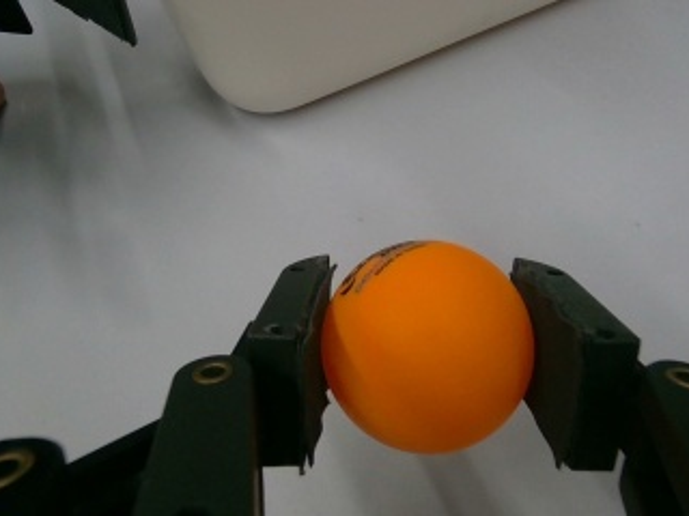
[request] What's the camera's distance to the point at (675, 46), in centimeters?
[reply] Around 22.0 centimeters.
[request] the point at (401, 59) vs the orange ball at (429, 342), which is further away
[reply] The point at (401, 59).
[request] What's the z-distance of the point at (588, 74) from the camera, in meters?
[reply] Around 0.216 meters.
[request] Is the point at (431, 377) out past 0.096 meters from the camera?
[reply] No.
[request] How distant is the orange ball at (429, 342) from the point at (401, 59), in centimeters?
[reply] Around 19.3 centimeters.
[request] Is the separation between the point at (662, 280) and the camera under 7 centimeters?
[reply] No.
